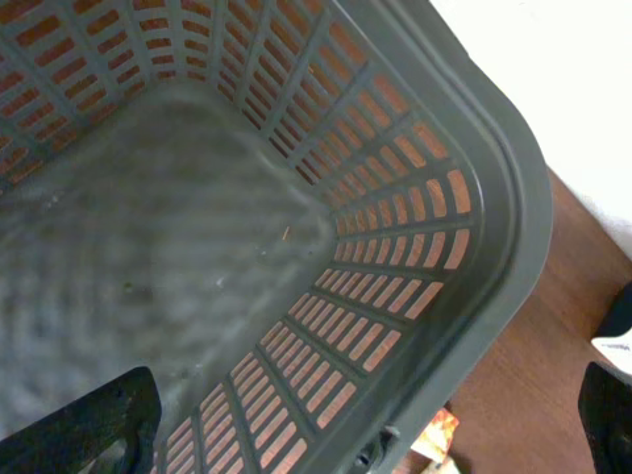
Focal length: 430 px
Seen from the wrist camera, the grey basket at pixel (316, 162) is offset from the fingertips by 0.049 metres left.
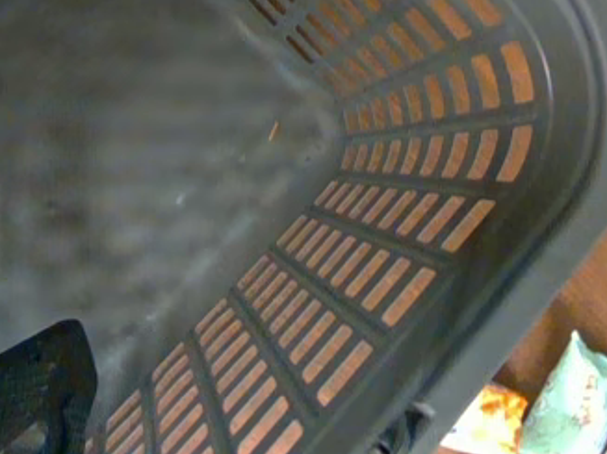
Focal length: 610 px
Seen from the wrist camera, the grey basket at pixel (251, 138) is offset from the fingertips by 0.101 metres left.
